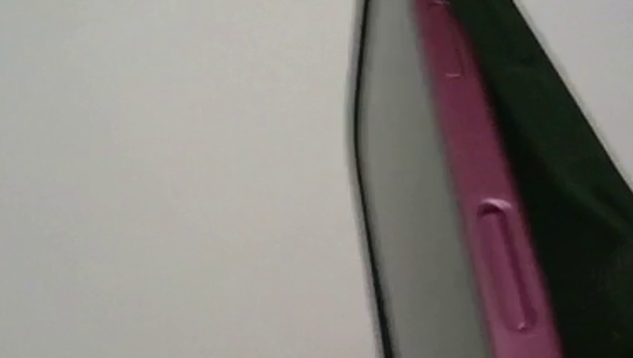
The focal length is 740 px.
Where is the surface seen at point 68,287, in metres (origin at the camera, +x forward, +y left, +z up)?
(0.451, 0.151, -0.067)

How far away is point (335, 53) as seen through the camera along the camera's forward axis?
43.6 cm

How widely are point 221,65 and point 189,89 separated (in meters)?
0.024

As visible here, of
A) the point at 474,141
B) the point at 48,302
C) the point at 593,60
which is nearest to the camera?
the point at 474,141

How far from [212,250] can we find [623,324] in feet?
1.250

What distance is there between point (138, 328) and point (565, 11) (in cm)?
31.4

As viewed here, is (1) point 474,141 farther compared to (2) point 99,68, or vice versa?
(2) point 99,68

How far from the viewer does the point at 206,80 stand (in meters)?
0.443

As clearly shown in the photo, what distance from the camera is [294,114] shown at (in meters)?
0.439

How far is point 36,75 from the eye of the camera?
0.450 m

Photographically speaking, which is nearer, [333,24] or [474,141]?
[474,141]

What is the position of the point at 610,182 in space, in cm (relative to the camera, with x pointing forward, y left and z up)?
(8.6, -3.5, 0.0)

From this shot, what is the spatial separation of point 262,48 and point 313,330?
168mm

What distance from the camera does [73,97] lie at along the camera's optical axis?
1.472 feet

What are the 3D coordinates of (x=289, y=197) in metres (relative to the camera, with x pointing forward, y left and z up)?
(0.439, 0.016, -0.012)

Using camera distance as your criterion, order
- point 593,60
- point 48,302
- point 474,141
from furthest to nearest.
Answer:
point 48,302 → point 593,60 → point 474,141

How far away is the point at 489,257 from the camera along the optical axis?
0.080 metres

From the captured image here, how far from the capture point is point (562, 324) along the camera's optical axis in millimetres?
80

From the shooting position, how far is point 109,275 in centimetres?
44.9

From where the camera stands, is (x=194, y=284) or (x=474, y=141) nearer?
(x=474, y=141)

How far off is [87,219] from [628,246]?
1.353 ft

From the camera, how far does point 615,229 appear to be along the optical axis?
0.082 metres

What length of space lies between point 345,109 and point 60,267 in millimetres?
198
